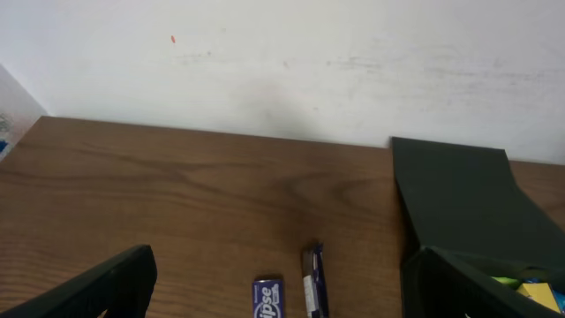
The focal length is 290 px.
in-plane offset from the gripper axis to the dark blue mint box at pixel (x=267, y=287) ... 2.1 cm left, 23.5 cm down
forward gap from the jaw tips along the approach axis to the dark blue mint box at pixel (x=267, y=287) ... 18.4 cm
